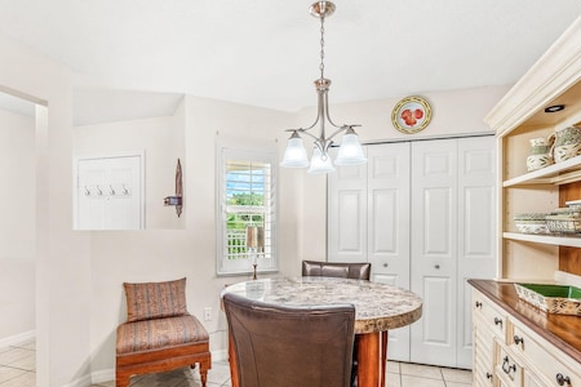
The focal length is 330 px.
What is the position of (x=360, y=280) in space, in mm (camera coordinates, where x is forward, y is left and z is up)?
(2276, -486, -620)

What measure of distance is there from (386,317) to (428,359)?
2.21 metres

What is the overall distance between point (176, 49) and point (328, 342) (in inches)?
87.0

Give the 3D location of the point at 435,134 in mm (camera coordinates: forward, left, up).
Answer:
(3167, -1323, 514)

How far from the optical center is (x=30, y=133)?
370cm

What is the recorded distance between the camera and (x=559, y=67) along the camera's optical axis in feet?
5.35

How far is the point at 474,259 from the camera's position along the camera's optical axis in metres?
3.00

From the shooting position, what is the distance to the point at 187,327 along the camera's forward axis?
249cm

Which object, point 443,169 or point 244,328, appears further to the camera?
point 443,169

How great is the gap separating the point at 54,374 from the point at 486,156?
3902 millimetres

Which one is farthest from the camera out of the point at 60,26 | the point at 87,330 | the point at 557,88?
the point at 87,330

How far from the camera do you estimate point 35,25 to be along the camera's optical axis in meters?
2.07

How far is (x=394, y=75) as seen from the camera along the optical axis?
2877 millimetres

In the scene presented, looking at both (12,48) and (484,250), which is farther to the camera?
(484,250)

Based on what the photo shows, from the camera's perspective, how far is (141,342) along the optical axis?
2223 millimetres

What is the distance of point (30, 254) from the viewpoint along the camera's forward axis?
3.52 metres

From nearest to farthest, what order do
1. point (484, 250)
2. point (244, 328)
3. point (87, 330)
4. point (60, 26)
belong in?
point (244, 328) < point (60, 26) < point (87, 330) < point (484, 250)

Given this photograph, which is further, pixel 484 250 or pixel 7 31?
pixel 484 250

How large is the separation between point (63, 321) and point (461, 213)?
342 centimetres

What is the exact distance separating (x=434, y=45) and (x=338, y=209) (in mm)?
1595

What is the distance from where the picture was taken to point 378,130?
3332 millimetres

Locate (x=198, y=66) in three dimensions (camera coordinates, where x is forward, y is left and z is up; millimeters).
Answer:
(2657, 725, 968)

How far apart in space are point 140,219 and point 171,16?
98.6 inches
